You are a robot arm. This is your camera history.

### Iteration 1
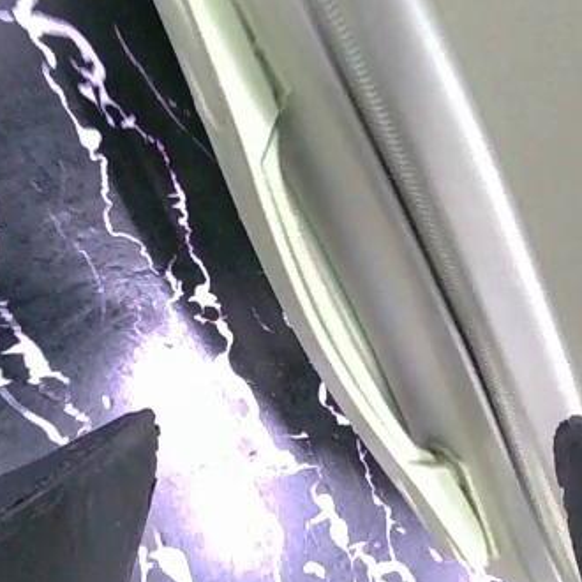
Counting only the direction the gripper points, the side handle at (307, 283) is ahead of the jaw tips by 6.4 centimeters.
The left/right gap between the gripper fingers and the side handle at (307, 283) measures 1.5 centimeters left.

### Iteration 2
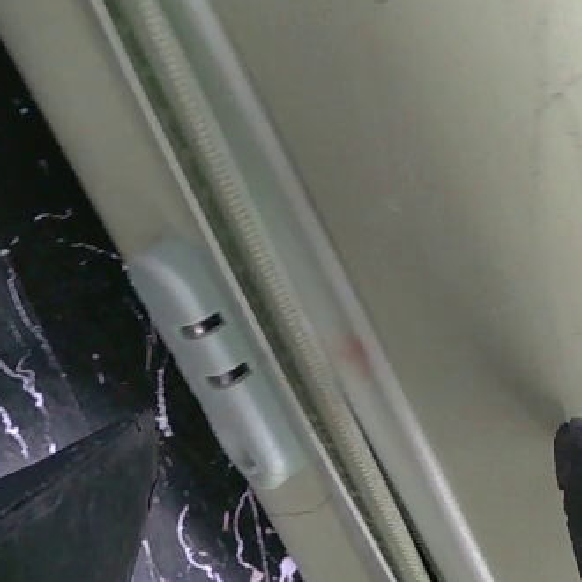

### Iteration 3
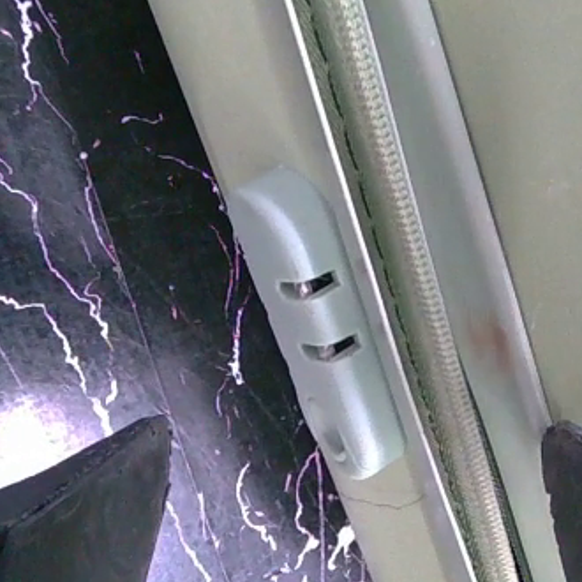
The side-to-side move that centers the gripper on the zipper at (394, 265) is 0.8 centimeters right.

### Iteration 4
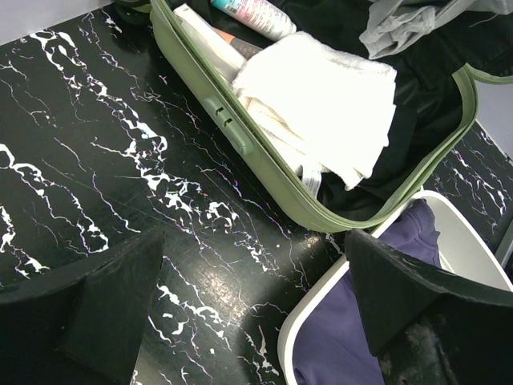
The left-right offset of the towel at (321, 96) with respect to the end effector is 8.7 centimeters right.
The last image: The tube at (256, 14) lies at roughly 46.3 centimeters from the camera.

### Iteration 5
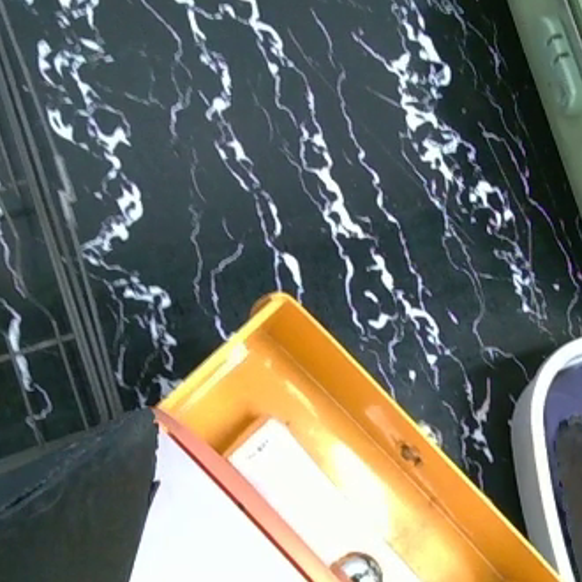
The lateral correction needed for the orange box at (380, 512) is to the right.

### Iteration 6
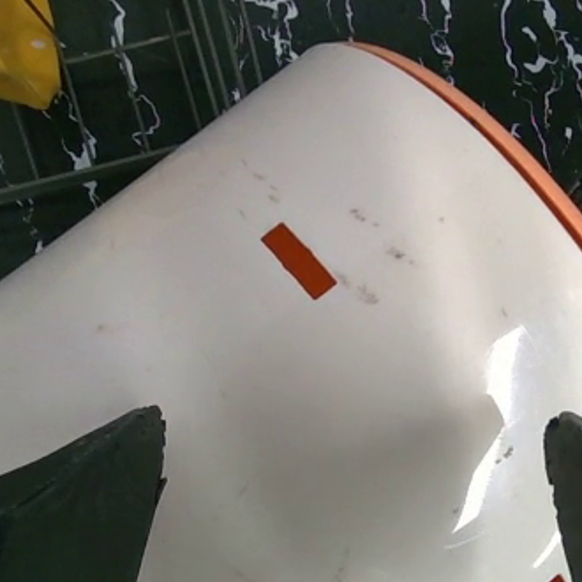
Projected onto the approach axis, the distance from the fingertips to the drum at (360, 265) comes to 3.9 centimeters.
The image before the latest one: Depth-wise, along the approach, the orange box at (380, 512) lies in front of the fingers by 10.2 centimeters.
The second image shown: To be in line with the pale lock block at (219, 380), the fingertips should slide 3.9 centimeters left.
